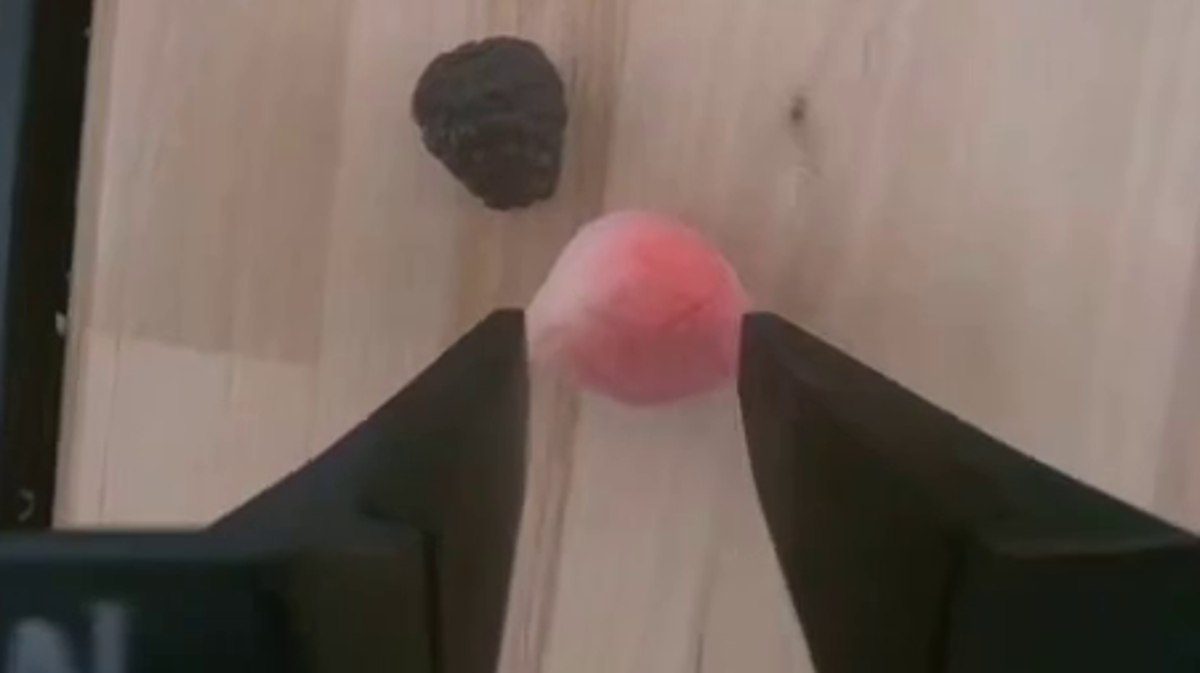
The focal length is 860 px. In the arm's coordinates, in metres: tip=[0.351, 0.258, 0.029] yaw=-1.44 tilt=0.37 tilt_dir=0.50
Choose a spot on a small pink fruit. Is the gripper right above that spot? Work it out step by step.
Small pink fruit: at (631, 304)
Where the gripper would land: (651, 342)
Gap right in the picture ≈ -0.002 m
Gap up in the picture ≈ 0.005 m
Picture right, in the arm's axes = (cos(yaw), sin(yaw)) = (cos(-1.44), sin(-1.44)) = (0.130, -0.991)
Picture up, in the arm's axes = (-sin(yaw), cos(yaw)) = (0.991, 0.130)
Move = gap right × picture right + gap up × picture up = -0.002 × (0.130, -0.991) + 0.005 × (0.991, 0.130) = (0.005, 0.003) m
New position = tip + move = (0.351, 0.258) + (0.005, 0.003) = (0.356, 0.261) m
Length of the move = √(0.005² + 0.003²) = 0.006 m
Lined up (within 0.02 m)? 0.006 < 0.02, so yes
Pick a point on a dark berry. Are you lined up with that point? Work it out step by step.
Dark berry: at (490, 118)
Where the gripper would land: (651, 342)
Gap right in the picture ≈ -0.023 m
Gap up in the picture ≈ 0.031 m
Picture right, in the arm's axes = (cos(yaw), sin(yaw)) = (cos(-1.44), sin(-1.44)) = (0.130, -0.991)
Picture up, in the arm's axes = (-sin(yaw), cos(yaw)) = (0.991, 0.130)
Move = gap right × picture right + gap up × picture up = -0.023 × (0.130, -0.991) + 0.031 × (0.991, 0.130) = (0.028, 0.027) m
New position = tip + move = (0.351, 0.258) + (0.028, 0.027) = (0.379, 0.285) m
Length of the move = √(0.028² + 0.027²) = 0.039 m
Lined up (within 0.02 m)? 0.039 ≥ 0.02, so no
